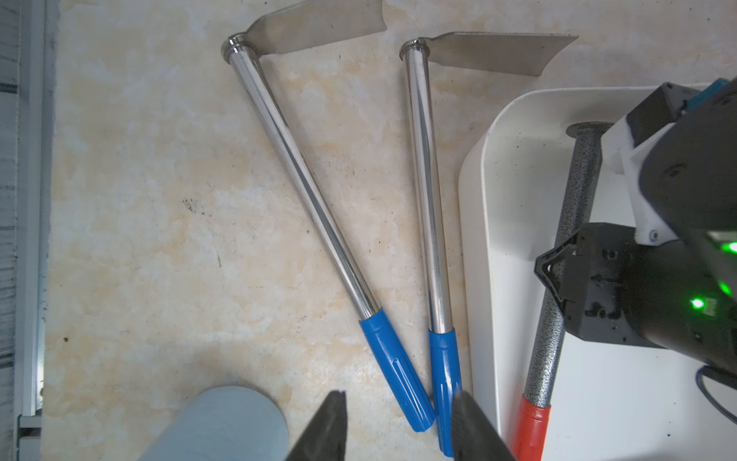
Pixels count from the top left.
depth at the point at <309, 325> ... 265 mm
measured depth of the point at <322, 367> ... 266 mm
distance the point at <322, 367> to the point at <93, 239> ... 224 mm
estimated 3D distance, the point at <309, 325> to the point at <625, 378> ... 326 mm
